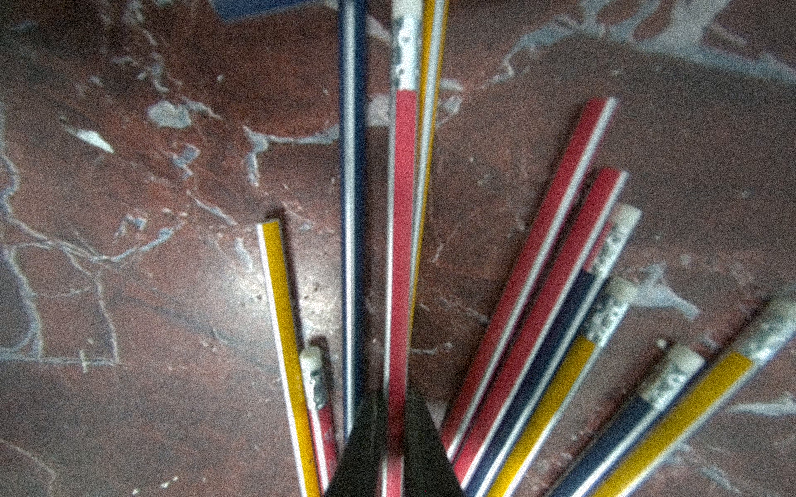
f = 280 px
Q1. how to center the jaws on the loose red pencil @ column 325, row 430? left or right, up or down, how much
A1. 2.4 cm left, then 1.3 cm down.

